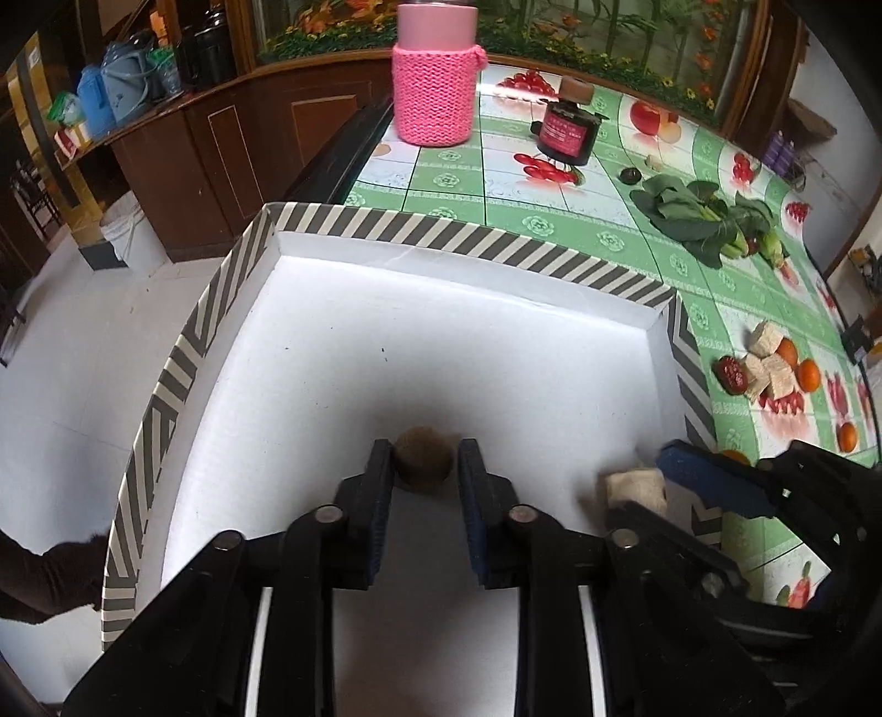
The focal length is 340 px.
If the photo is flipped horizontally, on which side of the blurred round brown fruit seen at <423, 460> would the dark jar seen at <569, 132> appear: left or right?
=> left
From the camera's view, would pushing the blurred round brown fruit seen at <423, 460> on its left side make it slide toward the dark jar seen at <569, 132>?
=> yes
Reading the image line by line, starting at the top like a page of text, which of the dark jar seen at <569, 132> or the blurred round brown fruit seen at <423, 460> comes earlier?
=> the dark jar
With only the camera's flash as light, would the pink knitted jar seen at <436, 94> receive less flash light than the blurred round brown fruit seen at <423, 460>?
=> yes
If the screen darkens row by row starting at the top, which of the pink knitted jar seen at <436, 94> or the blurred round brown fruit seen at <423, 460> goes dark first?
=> the pink knitted jar
